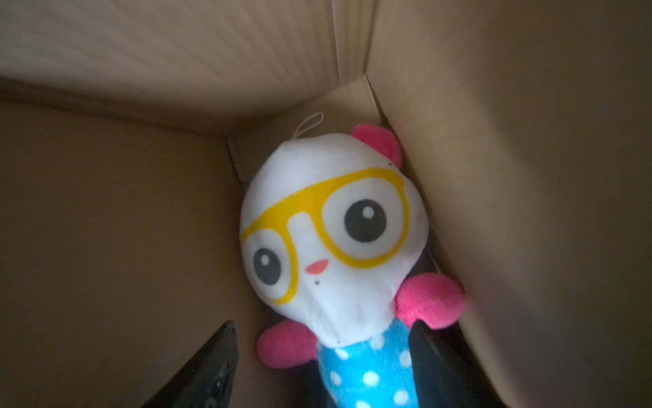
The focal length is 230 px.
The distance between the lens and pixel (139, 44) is 7.8 centimetres.
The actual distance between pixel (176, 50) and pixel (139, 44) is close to 1.1 centimetres.
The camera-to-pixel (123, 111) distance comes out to 11.1 centimetres.
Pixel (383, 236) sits 12.2 centimetres from the camera.
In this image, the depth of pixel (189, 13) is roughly 7.4 centimetres.
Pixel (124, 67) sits 8.5 centimetres from the camera.
